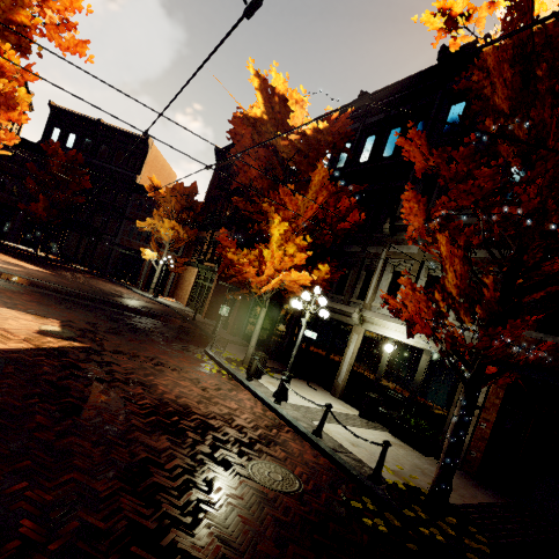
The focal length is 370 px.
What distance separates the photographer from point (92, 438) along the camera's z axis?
5557 mm

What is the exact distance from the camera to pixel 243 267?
1276 cm

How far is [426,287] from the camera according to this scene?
42.5ft

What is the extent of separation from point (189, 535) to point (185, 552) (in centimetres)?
29

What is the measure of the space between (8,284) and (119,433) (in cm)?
1336

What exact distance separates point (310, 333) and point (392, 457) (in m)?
4.03

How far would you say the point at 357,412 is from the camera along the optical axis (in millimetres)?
13112

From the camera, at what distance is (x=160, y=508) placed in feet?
14.5

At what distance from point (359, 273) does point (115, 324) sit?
10.5 metres

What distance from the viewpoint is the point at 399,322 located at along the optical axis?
42.3 ft

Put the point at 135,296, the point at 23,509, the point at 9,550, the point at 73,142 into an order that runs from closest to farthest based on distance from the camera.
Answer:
the point at 9,550, the point at 23,509, the point at 135,296, the point at 73,142

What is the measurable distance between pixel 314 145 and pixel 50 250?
35387mm

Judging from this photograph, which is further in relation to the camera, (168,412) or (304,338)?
(304,338)

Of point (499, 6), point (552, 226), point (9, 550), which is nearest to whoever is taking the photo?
point (9, 550)

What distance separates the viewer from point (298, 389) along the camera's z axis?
1365 centimetres

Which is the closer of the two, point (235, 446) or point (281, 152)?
point (235, 446)

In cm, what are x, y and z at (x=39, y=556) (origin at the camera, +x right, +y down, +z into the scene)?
(-219, 253, 320)

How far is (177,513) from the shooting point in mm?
4423

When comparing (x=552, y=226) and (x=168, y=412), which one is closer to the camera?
(x=552, y=226)

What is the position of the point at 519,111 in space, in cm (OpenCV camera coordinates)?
(416, -288, 665)

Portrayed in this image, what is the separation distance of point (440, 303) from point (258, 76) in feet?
28.5

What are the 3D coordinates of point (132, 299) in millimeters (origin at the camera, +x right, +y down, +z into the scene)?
(-10132, 1449, 25650)

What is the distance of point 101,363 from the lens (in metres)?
9.31
